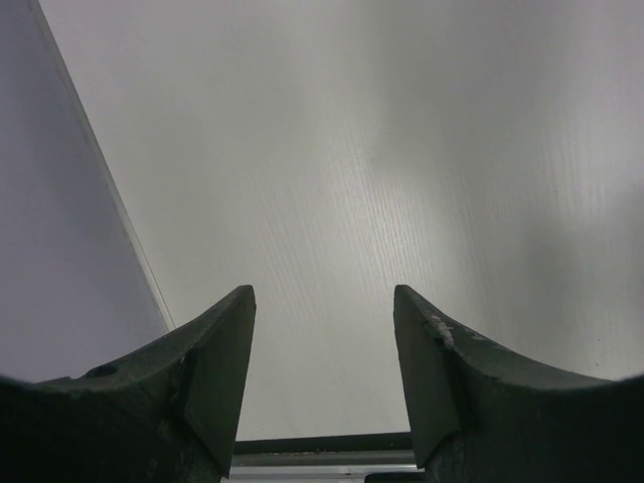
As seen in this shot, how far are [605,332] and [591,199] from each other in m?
0.113

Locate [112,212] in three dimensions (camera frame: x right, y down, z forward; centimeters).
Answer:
(-21.4, -2.8, 38.6)

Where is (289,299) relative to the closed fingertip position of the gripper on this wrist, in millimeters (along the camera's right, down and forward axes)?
(-34, 36, 222)

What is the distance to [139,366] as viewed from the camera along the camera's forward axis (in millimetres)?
75

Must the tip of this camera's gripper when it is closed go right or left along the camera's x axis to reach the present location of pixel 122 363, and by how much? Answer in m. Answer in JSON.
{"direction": "left", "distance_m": 0.039}

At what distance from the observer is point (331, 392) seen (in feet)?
1.297

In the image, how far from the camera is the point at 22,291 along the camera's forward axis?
1.103ft

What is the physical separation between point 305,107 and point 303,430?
12.94 inches

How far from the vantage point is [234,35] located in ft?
0.999

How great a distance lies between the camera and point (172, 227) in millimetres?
375

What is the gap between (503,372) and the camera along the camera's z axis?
6.9 cm

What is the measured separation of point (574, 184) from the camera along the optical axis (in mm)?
285

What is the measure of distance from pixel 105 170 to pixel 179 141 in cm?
8.9

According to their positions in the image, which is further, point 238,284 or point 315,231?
point 238,284

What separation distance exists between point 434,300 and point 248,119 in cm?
21.9

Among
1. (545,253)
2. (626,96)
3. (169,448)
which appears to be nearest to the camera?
(169,448)

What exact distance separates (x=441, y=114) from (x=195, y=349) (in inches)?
10.27

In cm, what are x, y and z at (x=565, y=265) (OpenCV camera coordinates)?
(18.5, 1.9, 30.4)

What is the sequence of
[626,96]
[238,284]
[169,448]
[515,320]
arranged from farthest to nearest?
1. [238,284]
2. [515,320]
3. [626,96]
4. [169,448]

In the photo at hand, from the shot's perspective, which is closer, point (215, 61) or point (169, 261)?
point (215, 61)

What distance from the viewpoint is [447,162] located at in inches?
11.79

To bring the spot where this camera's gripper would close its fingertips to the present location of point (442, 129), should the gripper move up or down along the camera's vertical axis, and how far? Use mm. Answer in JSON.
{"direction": "up", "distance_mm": 102}

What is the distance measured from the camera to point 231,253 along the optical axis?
0.369m

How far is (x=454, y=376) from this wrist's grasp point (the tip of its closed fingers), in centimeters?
7.7

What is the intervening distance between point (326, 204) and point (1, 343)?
288mm

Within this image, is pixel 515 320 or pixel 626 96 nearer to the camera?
pixel 626 96

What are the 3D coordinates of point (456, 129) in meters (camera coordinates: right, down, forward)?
(0.095, -0.083, 0.291)
